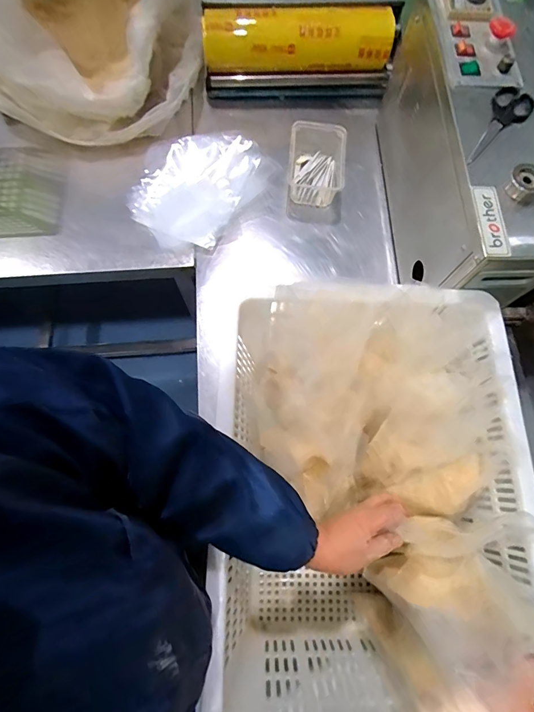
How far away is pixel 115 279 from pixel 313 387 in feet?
1.626

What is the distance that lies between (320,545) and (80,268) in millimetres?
659

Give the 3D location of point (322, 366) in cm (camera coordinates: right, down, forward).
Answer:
(7.6, 1.4, 49.3)

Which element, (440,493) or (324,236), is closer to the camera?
(440,493)

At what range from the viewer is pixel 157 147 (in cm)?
81.3

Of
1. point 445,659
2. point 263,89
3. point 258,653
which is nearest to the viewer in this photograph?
point 445,659

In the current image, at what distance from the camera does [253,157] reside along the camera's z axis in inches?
30.96

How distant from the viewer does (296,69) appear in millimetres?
803

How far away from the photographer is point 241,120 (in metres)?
0.840

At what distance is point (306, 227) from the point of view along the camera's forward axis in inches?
30.66

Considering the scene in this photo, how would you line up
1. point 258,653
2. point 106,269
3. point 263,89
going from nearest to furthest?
1. point 258,653
2. point 106,269
3. point 263,89

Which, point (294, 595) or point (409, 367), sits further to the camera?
point (294, 595)

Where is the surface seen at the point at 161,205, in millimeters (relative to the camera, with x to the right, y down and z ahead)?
(-215, -308, 743)

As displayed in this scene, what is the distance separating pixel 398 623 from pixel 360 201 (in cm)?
75.2

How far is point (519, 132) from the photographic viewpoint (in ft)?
1.682

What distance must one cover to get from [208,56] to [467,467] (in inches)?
35.94

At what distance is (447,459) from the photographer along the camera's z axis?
499 mm

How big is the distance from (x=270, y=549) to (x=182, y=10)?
1.048 metres

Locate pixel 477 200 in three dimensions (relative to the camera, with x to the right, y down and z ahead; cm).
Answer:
(28.0, -20.6, 48.1)

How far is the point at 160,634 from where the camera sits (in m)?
0.234

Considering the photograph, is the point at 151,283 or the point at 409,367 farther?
the point at 151,283

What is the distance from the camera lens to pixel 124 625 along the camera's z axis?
0.695ft
